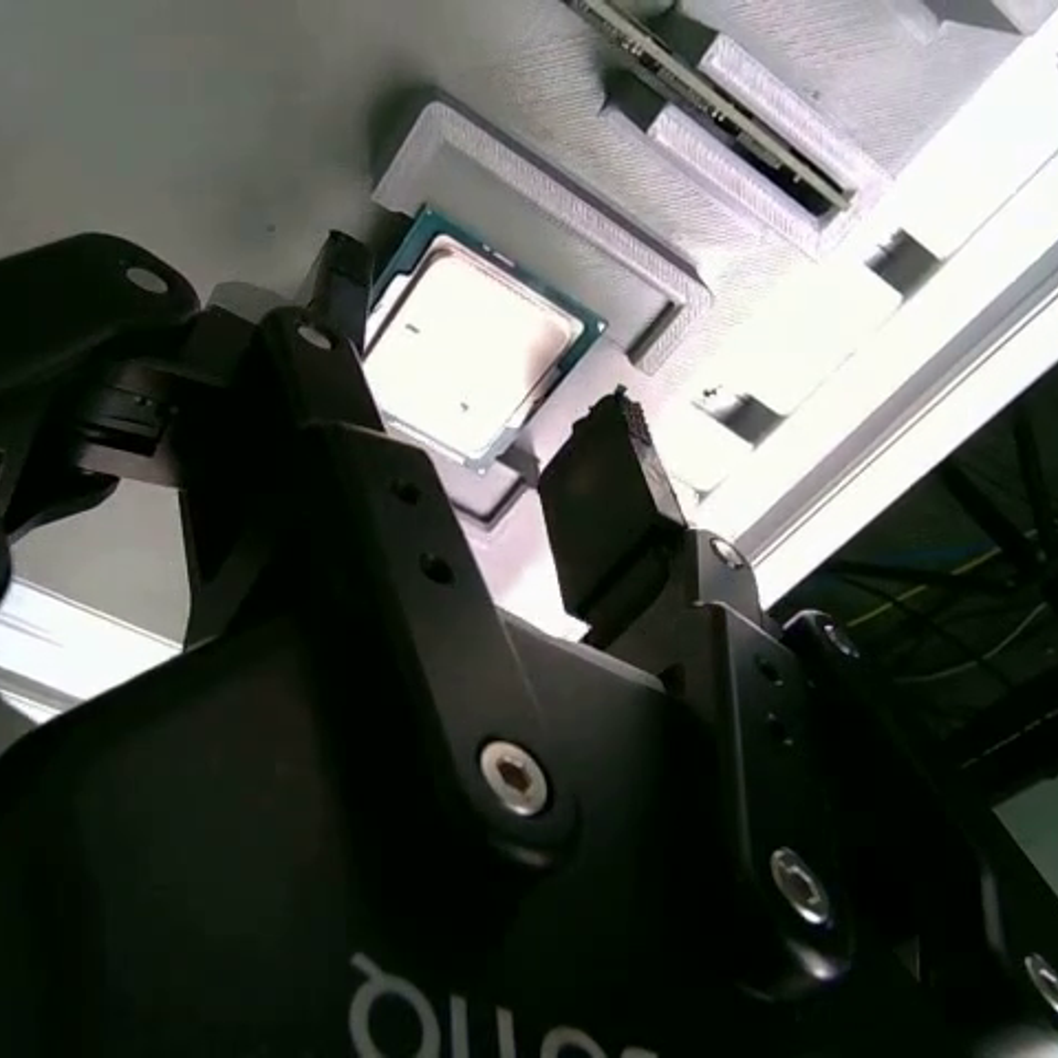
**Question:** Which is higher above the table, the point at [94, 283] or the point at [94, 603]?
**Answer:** point at [94, 283]

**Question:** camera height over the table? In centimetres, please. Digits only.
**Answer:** 15.3

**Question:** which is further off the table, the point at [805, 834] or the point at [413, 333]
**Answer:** point at [805, 834]

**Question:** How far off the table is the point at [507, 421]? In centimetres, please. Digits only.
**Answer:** 1.7

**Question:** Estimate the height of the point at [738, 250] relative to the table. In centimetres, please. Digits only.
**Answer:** 0.0

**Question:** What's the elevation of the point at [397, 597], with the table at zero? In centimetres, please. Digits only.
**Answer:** 9.4

